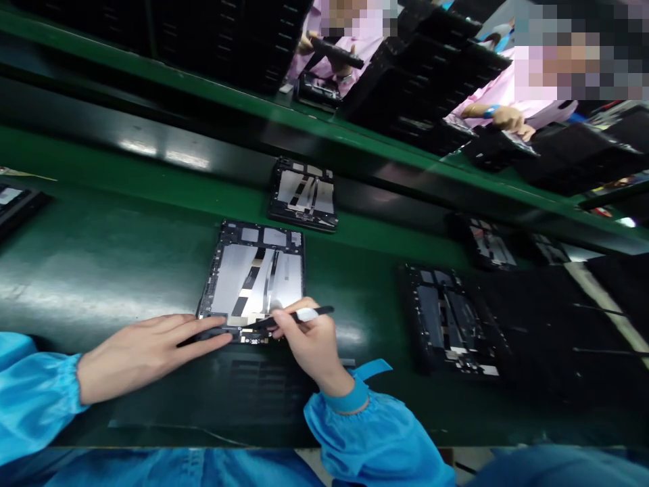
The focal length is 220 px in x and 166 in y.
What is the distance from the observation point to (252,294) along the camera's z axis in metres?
0.297

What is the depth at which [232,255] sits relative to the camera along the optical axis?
0.312m

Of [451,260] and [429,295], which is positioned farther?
[451,260]

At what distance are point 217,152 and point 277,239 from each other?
32.4 cm

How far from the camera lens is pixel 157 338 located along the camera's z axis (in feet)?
0.594

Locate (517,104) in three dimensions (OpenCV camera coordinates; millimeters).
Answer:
(758, -762, 1154)

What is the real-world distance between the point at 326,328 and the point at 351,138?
2.720 feet

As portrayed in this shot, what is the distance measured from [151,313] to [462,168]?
1.360 metres

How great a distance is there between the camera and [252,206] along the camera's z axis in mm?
422

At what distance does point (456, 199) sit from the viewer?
124.4 cm

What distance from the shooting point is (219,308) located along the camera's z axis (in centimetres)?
25.9

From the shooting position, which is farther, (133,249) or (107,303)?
(133,249)

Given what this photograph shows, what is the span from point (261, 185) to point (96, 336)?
1.437ft

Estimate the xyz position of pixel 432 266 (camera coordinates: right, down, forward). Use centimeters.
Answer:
(22.6, 6.8, 56.6)

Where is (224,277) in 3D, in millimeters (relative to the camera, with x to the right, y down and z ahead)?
(-144, 66, 285)

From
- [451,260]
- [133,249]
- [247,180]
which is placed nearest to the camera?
[133,249]

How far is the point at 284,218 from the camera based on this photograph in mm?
421

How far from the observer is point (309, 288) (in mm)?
371

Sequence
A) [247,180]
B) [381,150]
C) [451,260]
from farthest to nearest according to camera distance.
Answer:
1. [381,150]
2. [451,260]
3. [247,180]

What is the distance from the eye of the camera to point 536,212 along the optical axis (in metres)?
1.388

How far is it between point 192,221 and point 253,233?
0.116 metres

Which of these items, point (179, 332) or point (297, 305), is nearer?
point (179, 332)

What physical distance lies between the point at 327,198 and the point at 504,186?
44.38 inches
